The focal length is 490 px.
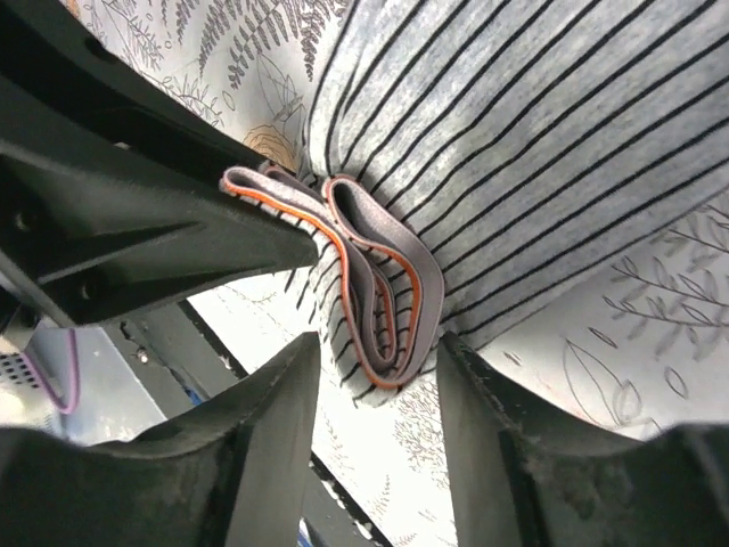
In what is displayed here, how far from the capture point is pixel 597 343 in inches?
4.85

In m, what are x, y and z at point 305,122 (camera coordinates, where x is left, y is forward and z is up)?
(0.020, 0.168, 0.051)

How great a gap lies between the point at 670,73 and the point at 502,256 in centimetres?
5.5

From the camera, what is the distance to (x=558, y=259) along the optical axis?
0.12m

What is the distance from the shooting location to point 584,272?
119 millimetres

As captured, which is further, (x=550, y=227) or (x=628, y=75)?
(x=550, y=227)

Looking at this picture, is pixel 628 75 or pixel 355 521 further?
pixel 355 521

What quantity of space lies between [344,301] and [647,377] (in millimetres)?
84

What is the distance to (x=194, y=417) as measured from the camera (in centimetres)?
8.4

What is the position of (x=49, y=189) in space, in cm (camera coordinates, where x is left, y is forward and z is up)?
(8.4, 13.3, 2.2)

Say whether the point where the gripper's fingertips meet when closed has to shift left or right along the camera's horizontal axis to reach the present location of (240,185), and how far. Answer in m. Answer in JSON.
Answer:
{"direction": "left", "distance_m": 0.041}

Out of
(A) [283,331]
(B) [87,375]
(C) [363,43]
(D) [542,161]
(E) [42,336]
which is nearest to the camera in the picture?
(D) [542,161]

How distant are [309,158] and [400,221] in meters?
0.04

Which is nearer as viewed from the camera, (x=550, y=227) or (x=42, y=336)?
(x=550, y=227)

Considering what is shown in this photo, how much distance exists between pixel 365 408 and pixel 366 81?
124mm

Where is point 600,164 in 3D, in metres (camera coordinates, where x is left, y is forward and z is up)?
(-0.053, 0.108, 0.024)

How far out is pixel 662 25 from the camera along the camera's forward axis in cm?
9.4

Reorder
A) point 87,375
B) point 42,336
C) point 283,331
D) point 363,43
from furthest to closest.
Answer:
point 42,336 > point 87,375 > point 283,331 > point 363,43

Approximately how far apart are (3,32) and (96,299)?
0.08m

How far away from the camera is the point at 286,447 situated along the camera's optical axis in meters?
0.10

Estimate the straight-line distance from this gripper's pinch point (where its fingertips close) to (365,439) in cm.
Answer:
7.7

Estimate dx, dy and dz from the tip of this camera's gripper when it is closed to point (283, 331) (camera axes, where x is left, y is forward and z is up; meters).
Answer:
(0.040, 0.075, -0.006)

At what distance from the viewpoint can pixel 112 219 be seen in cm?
14.2

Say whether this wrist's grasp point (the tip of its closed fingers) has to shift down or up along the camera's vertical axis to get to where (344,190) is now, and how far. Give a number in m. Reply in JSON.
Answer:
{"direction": "up", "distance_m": 0.044}

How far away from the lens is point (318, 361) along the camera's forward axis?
0.15m

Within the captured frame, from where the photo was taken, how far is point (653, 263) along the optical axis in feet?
0.36
